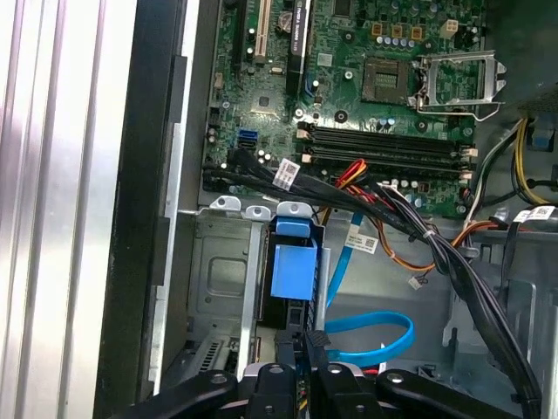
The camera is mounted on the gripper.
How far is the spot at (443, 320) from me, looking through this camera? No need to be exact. 33 cm
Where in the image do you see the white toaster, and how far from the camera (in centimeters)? white toaster not visible
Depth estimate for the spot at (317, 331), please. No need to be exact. 16 cm
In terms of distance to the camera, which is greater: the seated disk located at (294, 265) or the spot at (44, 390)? the spot at (44, 390)
